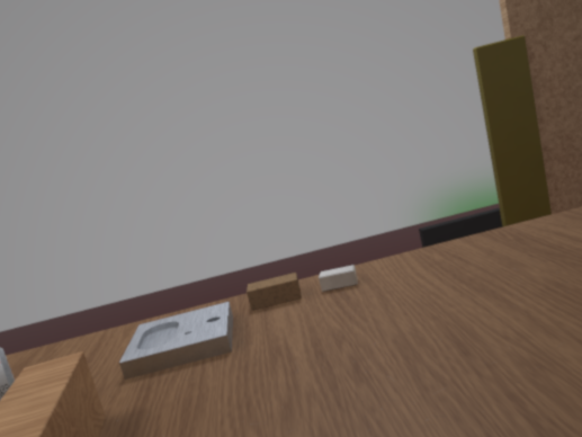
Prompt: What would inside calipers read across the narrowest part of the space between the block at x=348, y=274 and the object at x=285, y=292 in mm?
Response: 27

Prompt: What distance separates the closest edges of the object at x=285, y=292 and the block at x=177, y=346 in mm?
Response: 25

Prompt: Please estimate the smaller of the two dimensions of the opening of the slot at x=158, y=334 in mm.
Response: 45

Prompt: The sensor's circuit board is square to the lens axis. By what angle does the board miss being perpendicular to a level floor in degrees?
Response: 9

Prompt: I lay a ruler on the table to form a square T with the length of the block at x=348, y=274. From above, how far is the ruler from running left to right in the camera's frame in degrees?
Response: 81

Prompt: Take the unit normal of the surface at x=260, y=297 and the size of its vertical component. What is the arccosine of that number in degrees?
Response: 90

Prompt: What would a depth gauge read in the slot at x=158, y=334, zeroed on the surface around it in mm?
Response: 6

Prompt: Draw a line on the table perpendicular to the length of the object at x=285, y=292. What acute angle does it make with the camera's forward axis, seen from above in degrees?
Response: 1

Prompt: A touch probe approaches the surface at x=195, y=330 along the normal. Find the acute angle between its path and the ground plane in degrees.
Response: 89

